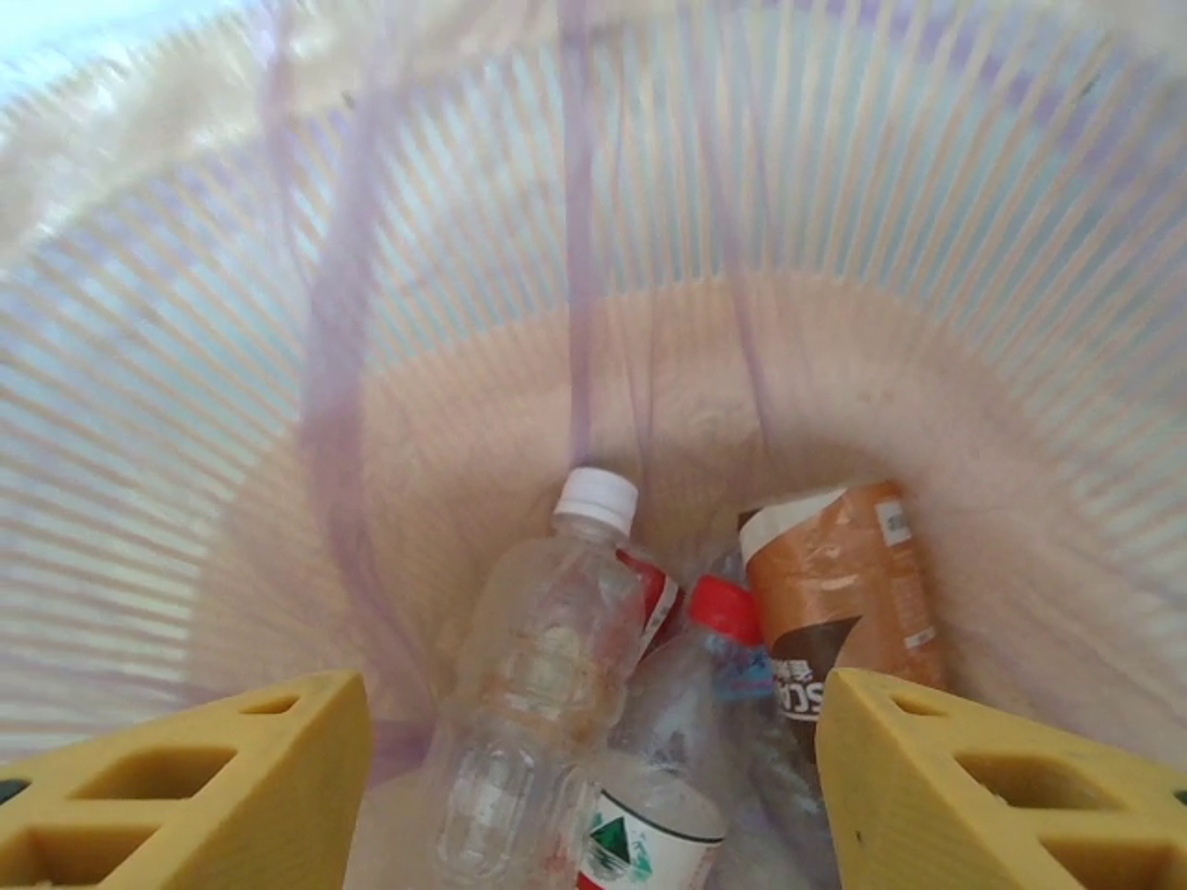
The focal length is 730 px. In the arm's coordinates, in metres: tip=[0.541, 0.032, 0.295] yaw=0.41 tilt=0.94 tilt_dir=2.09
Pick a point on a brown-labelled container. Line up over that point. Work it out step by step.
Brown-labelled container: at (829, 557)
Where the gripper would land: (678, 770)
Error right in the picture ≈ 0.057 m
Error up in the picture ≈ 0.063 m
Picture right, in the arm's axes = (cos(yaw), sin(yaw)) = (cos(0.41), sin(0.41)) = (0.917, 0.399)
Picture up, in the arm's axes = (-sin(yaw), cos(yaw)) = (-0.399, 0.917)
Move = error right × picture right + error up × picture up = 0.057 × (0.917, 0.399) + 0.063 × (-0.399, 0.917) = (0.027, 0.081) m
Goal = tip + move = (0.541, 0.032) + (0.027, 0.081) = (0.568, 0.113) m
Distance to move = √(0.027² + 0.081²) = 0.085 m
Lined up before moving (within 0.02 m)? 0.085 ≥ 0.02, so no
